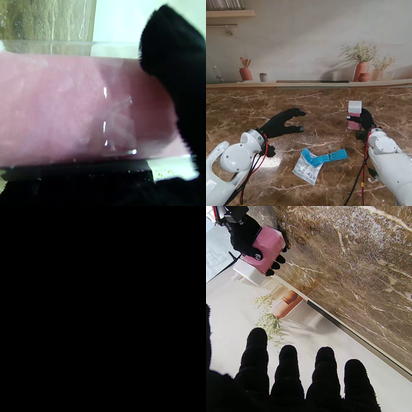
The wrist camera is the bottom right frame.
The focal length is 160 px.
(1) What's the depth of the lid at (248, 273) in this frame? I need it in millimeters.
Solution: Roughly 357 millimeters.
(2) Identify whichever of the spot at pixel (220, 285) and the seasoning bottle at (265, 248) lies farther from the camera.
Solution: The spot at pixel (220, 285).
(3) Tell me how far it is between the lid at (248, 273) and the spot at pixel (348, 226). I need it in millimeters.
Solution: Roughly 232 millimeters.
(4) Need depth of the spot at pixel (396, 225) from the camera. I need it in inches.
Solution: Roughly 7.8 inches.
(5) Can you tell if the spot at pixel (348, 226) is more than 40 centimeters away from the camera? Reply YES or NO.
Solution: NO.
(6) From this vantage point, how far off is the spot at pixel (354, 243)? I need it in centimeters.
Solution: Roughly 26.1 centimeters.
